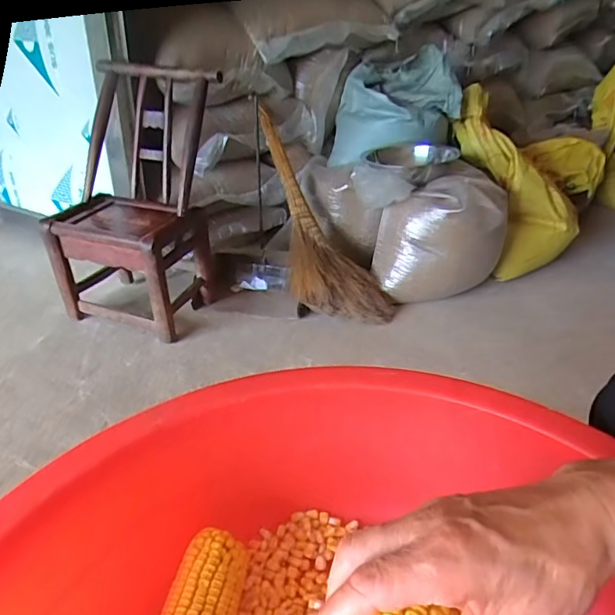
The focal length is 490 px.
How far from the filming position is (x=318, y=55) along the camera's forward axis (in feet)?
4.948

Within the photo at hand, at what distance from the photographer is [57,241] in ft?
4.108

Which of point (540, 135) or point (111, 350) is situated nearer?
point (111, 350)

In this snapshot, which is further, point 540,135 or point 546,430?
point 540,135

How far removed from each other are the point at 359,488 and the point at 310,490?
0.045 metres

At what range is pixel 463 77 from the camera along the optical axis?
5.962 ft

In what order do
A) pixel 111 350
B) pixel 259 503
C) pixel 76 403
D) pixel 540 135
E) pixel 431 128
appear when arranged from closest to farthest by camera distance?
pixel 259 503 → pixel 76 403 → pixel 111 350 → pixel 431 128 → pixel 540 135

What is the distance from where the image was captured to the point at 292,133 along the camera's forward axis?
1.661 m

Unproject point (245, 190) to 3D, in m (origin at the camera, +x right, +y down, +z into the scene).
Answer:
(-0.210, -0.398, 1.674)

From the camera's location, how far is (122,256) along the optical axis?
1207 millimetres

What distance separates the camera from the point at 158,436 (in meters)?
0.389

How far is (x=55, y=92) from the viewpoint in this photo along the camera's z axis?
1.469 metres

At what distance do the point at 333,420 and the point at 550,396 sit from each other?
105.2cm

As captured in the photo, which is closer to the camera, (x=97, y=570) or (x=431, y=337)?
(x=97, y=570)

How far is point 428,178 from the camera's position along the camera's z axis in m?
1.381

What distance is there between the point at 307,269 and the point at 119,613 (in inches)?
42.18

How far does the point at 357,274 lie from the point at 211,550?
1.126 m

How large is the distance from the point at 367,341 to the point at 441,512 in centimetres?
110.8

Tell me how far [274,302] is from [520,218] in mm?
819

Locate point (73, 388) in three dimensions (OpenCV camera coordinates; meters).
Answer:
(-0.533, 0.184, 1.125)

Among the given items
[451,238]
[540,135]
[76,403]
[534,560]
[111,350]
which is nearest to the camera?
[534,560]

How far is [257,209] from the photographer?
5.333 ft

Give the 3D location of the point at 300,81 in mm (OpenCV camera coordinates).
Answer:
(-24, -716, 1565)
